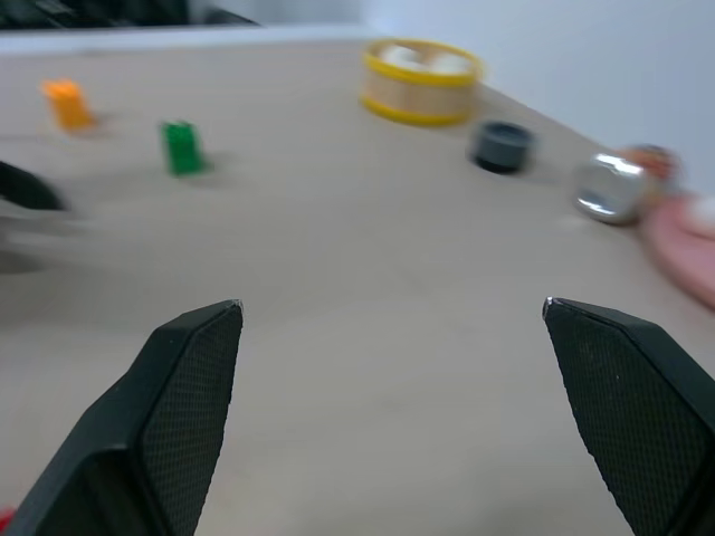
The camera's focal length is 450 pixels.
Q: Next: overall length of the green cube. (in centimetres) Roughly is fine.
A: 5 cm.
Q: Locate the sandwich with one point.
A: I can't find the sandwich in this picture.
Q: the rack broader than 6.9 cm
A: I don't see any rack in this image.
